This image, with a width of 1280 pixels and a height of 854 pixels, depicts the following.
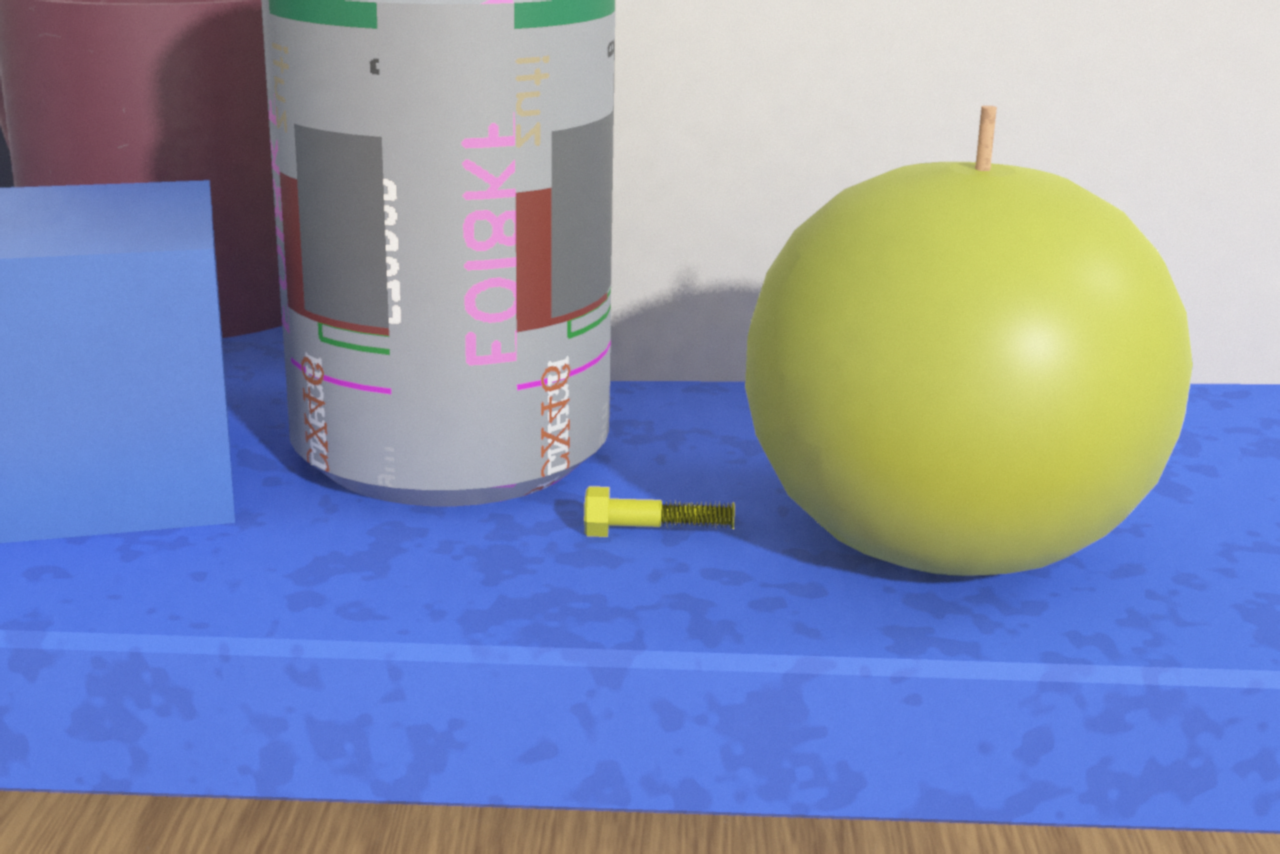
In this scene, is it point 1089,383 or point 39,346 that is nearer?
point 1089,383

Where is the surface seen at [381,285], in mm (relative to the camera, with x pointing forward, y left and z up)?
(278, 45, 24)

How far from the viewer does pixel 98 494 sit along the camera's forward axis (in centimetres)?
28.2

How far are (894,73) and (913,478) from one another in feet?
0.416

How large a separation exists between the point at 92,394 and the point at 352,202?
55 millimetres

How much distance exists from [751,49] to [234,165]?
4.88 inches

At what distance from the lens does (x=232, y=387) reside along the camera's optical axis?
13.96 inches

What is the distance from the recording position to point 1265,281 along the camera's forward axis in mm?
362

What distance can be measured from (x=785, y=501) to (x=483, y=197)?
82mm

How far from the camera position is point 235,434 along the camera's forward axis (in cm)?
32.9

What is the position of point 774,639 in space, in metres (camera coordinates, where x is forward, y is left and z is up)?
(0.255, -0.021, -0.034)

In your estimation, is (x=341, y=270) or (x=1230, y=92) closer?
(x=341, y=270)

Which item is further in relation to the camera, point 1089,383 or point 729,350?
point 729,350

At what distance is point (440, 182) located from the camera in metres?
0.270

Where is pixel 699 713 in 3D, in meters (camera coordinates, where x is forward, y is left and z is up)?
(0.252, -0.009, -0.045)

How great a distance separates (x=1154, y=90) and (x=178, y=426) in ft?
0.701

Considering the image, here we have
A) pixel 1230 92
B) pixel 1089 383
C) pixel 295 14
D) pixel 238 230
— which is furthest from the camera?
pixel 238 230

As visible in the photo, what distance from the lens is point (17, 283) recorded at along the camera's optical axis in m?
0.265

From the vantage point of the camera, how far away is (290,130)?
0.278 meters

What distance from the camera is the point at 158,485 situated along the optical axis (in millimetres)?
284

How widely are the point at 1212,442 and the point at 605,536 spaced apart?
13.6 cm

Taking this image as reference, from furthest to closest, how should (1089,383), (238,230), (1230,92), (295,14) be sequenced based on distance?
(238,230)
(1230,92)
(295,14)
(1089,383)

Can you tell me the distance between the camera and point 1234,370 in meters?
0.370
